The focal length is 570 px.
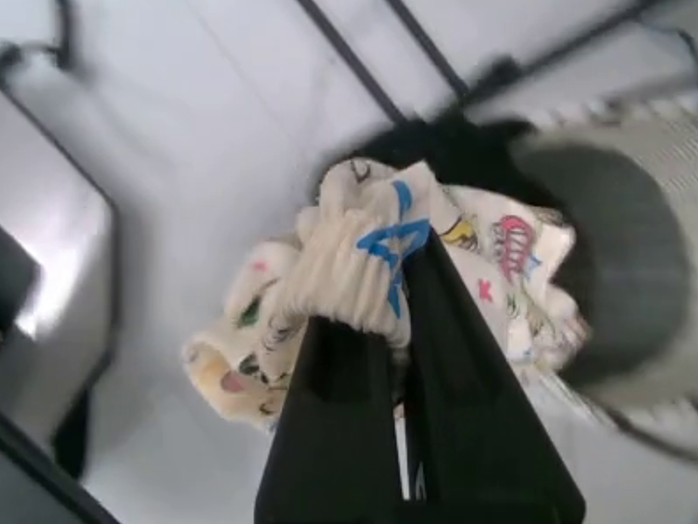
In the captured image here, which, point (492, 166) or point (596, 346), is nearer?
point (492, 166)

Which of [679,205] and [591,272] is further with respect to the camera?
[591,272]

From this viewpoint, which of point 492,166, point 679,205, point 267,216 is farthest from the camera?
point 267,216

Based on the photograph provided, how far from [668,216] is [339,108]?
52.1cm

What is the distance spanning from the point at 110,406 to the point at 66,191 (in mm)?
369

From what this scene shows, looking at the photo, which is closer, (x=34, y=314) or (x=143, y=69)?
(x=34, y=314)

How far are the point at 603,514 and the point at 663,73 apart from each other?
929mm

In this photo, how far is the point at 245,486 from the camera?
2.820ft

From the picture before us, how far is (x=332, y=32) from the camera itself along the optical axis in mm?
945

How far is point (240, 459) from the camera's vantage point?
0.859 metres

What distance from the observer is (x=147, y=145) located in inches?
32.59

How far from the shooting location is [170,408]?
0.825 metres

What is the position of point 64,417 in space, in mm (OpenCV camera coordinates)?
(-284, 154, 560)

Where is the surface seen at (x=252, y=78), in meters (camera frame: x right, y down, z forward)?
(-0.154, -0.292, 0.894)

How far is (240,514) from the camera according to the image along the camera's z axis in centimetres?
85.5

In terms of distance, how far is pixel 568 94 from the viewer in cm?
114.8

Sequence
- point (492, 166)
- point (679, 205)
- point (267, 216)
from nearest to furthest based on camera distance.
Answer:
point (492, 166)
point (679, 205)
point (267, 216)

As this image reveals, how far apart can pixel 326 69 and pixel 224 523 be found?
729 mm

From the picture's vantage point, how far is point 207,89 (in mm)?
866

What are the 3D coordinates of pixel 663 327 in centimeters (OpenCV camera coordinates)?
(44.3, 9.2, 81.7)

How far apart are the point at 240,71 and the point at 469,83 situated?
42.9 cm

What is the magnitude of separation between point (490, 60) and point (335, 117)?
35.0 cm

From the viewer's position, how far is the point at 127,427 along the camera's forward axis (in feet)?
2.632
